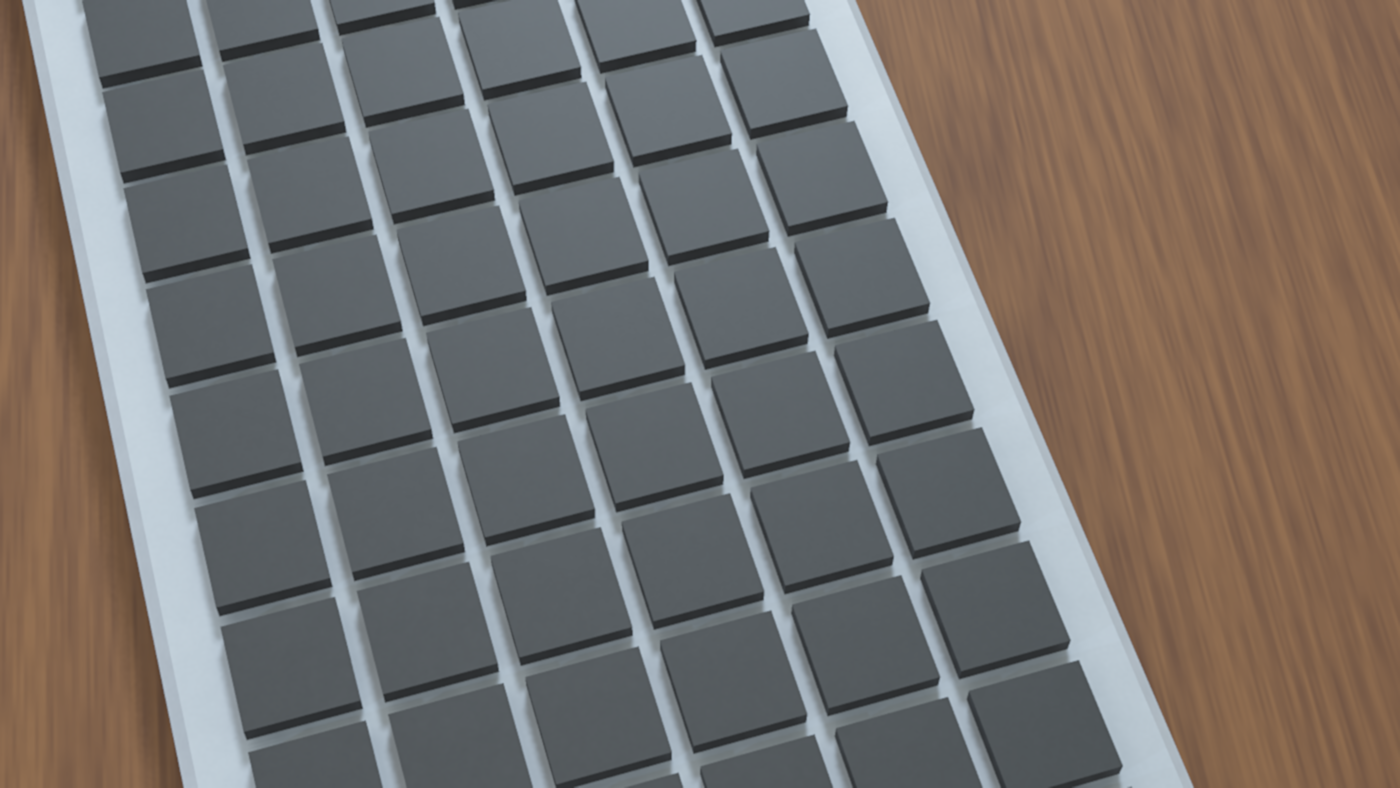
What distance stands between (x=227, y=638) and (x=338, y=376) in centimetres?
4.3

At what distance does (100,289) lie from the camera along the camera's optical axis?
352mm

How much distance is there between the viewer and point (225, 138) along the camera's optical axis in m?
0.366

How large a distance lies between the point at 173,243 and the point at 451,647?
8.0 cm

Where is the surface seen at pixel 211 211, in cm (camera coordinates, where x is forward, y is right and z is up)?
(35.6, -7.4, 2.8)

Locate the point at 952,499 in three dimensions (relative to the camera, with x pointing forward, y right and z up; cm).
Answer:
(33.3, 3.6, -1.5)

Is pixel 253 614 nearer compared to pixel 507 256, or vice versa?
pixel 253 614

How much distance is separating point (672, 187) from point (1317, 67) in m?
0.116

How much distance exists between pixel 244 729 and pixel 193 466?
4.1cm

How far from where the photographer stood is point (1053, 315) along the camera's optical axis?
369mm

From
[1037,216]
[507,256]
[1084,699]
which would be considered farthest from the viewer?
[1037,216]

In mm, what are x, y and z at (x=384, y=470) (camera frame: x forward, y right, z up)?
(334, -45, -11)

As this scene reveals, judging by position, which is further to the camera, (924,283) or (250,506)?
(924,283)

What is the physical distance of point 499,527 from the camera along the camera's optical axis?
1.082 feet

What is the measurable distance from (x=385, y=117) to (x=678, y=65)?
1.84 inches

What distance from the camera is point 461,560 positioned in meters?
0.330

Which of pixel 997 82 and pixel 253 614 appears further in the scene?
pixel 997 82

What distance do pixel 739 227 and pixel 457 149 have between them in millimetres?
46

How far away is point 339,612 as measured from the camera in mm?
326

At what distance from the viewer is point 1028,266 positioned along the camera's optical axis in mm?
373

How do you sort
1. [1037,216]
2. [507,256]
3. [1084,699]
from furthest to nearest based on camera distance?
1. [1037,216]
2. [507,256]
3. [1084,699]

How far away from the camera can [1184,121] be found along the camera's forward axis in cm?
38.8

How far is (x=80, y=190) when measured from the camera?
361 mm
